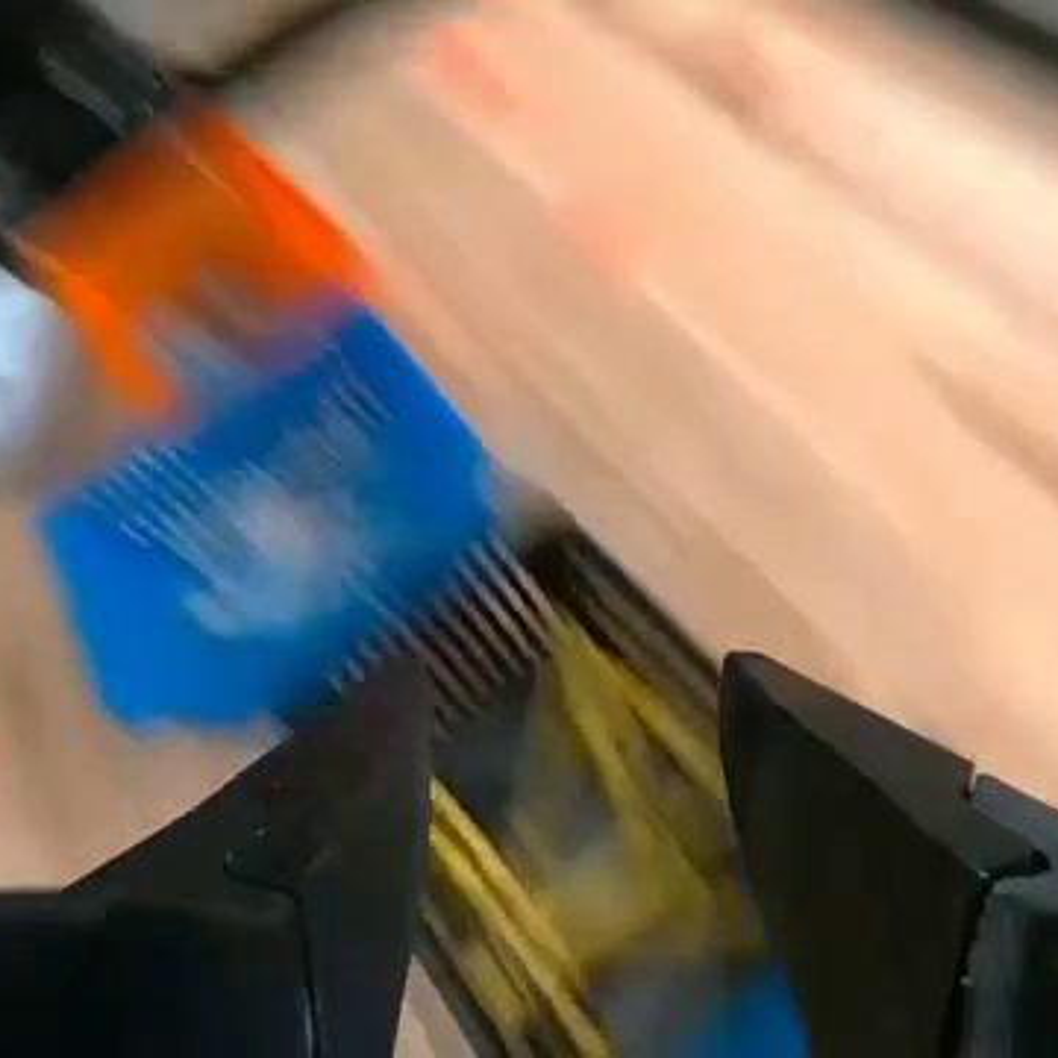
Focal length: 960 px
Q: If the blue basket located at [268, 530] were pushed to the right in the image, would it end up nearer the photo's centre?
1) no 2) yes
A: 2
Q: Trimming one side off the image so that the blue basket located at [268, 530] is cut out, which side goes, the right or left?
1) left 2) right
A: 1
